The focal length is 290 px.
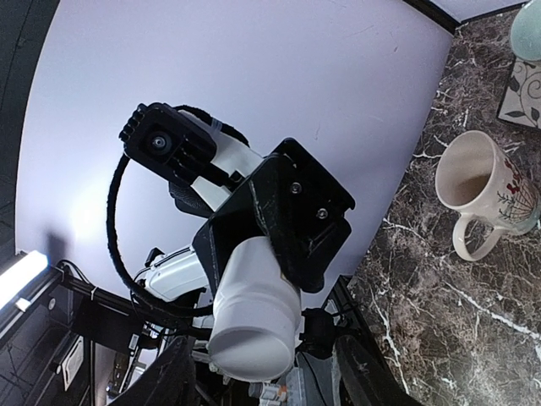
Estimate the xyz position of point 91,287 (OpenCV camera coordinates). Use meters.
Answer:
(-0.476, 0.232, 0.689)

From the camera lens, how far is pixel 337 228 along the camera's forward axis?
0.160m

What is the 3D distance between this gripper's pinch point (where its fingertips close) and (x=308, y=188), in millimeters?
97

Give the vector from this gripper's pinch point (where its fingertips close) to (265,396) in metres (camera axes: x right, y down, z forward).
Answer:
(0.006, 0.492, 0.603)

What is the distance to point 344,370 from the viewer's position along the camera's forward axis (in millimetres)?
81

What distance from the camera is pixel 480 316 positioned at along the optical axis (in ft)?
0.957

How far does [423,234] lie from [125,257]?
68.1 centimetres

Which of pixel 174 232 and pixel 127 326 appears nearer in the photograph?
pixel 174 232

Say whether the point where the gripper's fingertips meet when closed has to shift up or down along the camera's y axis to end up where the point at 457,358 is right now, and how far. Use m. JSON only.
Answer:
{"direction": "down", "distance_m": 0.161}

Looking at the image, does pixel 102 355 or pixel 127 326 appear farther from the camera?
pixel 102 355

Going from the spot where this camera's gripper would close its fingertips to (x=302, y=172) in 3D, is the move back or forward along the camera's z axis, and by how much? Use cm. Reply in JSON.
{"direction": "forward", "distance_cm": 7.6}

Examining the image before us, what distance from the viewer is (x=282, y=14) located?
532 millimetres

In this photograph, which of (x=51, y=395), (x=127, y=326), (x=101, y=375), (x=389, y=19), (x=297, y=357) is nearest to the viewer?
(x=389, y=19)

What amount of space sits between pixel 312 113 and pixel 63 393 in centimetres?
529.3

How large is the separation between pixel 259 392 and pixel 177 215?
538 millimetres

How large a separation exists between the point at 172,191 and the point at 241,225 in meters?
0.113

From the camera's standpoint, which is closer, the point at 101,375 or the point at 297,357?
the point at 297,357

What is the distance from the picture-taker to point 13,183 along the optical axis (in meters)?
2.175

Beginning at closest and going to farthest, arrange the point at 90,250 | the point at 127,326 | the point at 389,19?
the point at 389,19
the point at 90,250
the point at 127,326

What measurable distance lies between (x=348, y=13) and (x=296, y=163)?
57.0cm

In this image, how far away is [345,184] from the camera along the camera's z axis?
2.141 ft

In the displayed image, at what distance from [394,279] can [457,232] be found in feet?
0.923

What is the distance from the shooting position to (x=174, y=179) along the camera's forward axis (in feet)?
0.552

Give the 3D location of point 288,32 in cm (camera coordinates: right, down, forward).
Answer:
(5.6, -36.6, 54.5)

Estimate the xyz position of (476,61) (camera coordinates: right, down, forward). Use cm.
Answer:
(42.4, -28.3, 41.8)

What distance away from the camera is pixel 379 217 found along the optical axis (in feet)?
2.221

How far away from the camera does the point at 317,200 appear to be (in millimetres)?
165
